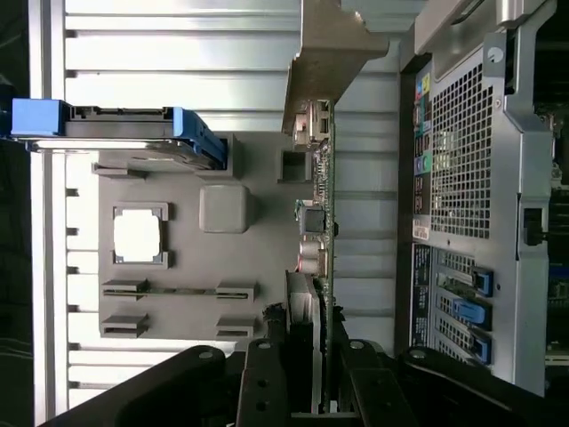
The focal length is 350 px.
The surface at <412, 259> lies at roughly 33.8 centimetres from the camera.
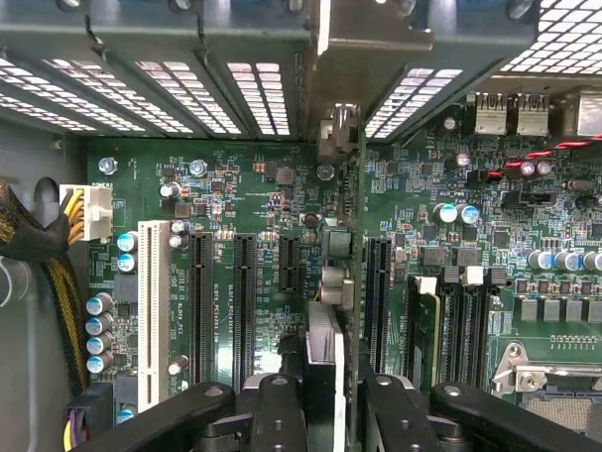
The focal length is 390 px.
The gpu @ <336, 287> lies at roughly 13.5 centimetres from the camera.
